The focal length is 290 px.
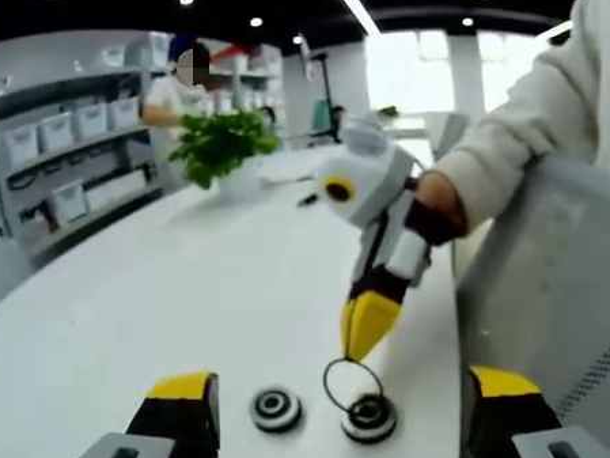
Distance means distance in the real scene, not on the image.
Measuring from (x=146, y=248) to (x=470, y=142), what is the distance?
0.732m

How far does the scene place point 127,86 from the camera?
211.9cm

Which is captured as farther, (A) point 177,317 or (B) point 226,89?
(B) point 226,89

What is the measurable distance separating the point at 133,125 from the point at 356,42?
4144mm

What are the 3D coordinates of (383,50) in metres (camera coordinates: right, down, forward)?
(1.288, -3.157, 4.251)

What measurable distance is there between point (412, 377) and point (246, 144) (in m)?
0.743

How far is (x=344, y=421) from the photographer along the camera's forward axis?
0.184 meters

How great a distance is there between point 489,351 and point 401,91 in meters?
5.059

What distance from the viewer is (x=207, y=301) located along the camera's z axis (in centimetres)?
40.0

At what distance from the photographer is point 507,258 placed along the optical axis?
0.839 feet

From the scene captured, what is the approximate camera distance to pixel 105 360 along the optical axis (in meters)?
0.293

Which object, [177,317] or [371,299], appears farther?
[177,317]

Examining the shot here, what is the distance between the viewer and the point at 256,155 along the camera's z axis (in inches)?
34.53

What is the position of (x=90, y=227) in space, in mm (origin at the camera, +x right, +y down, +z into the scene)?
(-1962, -38, 2094)

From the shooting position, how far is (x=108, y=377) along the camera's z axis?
0.866 feet

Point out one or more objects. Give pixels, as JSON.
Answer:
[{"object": "ring", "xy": [326, 373]}]

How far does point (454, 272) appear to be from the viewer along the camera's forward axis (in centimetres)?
36.0

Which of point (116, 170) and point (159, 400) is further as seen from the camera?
point (116, 170)
